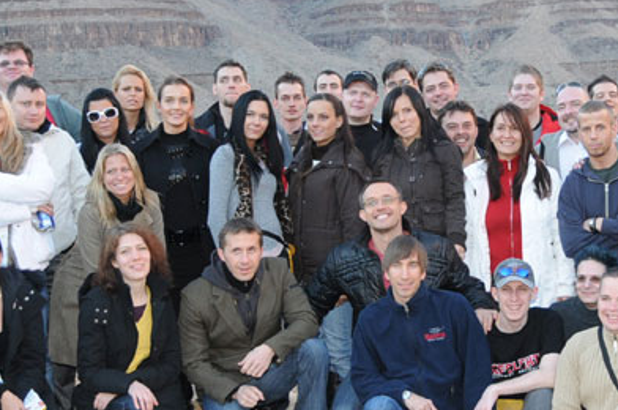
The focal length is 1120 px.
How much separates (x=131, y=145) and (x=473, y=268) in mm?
2803

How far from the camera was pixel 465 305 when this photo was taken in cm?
706

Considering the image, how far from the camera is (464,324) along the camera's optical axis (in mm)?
7040

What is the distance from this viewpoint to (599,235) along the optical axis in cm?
746

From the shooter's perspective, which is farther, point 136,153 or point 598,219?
point 136,153

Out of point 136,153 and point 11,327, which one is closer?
point 11,327

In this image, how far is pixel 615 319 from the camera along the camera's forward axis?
6314mm

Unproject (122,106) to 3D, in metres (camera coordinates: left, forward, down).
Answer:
(1.53, 9.56, -0.82)

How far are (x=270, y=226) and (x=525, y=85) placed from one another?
2.78 metres

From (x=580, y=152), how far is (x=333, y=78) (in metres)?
2.93

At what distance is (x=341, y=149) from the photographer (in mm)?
8278

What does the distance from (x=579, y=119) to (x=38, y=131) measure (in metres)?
3.95

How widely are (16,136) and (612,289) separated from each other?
4133 mm

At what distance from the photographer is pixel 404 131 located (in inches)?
318

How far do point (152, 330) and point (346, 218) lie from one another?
1.63 metres

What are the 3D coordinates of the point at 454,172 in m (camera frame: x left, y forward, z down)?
(-1.06, 8.04, -0.23)

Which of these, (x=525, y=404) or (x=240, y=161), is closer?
(x=525, y=404)

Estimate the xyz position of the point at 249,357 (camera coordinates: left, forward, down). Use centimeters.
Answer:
(38, 755, 101)

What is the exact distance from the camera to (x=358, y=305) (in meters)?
7.76

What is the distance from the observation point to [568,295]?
7.87 metres

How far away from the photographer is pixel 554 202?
791 centimetres
